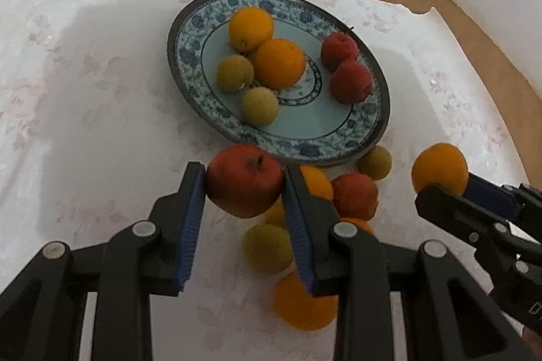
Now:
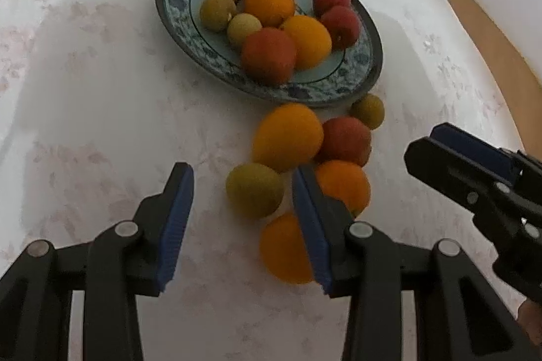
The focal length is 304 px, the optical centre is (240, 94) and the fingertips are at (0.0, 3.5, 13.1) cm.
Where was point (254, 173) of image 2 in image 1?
[268, 233]
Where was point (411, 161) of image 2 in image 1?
[421, 206]
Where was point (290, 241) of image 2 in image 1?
[301, 294]
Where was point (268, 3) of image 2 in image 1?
[280, 62]
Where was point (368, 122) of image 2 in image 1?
[376, 175]
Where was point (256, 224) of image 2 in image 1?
[270, 279]
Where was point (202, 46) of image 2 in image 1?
[215, 105]
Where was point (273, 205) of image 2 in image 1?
[285, 261]
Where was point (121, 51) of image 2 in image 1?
[135, 109]
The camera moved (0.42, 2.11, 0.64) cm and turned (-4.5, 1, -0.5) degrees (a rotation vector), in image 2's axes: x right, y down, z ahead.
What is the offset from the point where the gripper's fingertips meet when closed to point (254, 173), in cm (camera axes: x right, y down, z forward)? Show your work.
In image 1: (268, 233)
Lens distortion: too large to triangulate
Estimated depth ~ 13.1 cm
Right of the camera = (x - centre x) * depth / focal length = (254 - 240) * 13.1 / 304 = 0.6 cm
Down from the camera = (y - centre y) * depth / focal length = (173 - 94) * 13.1 / 304 = 3.4 cm
Offset = (right, down, depth) - fingertips = (0.6, 3.4, 13.1) - (0.0, 3.5, 13.1) = (0.6, -0.1, 0.0) cm
If I closed now, would that point be between the fingertips? yes
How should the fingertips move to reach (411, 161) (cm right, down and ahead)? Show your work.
In image 1: (421, 206)
Lens distortion: too large to triangulate
Estimated depth ~ 11.9 cm
Right of the camera ~ 7.7 cm
Down from the camera ~ 3.0 cm
Offset = (right, down, depth) - fingertips = (7.7, 3.0, 11.9) - (0.0, 3.5, 13.1) = (7.7, -0.5, -1.2) cm
If I closed now, would that point be between the fingertips? no
